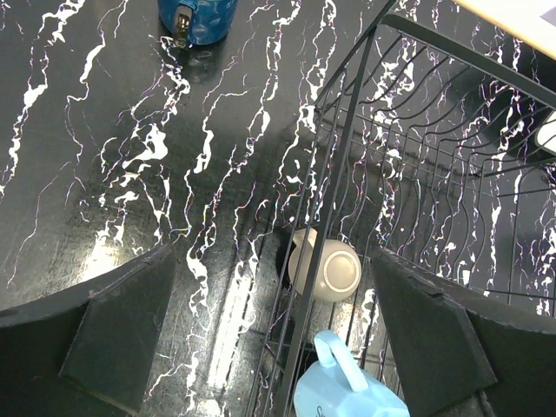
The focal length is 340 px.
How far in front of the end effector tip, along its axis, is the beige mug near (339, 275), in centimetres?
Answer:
8.2 centimetres.
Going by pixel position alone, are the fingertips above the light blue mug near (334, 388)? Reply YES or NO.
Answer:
YES.
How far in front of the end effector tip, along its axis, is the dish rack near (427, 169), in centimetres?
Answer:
27.0 centimetres.
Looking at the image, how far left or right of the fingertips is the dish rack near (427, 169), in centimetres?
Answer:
20.8 centimetres right.
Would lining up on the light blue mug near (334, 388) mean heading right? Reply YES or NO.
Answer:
YES.
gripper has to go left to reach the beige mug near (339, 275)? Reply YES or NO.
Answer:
NO.
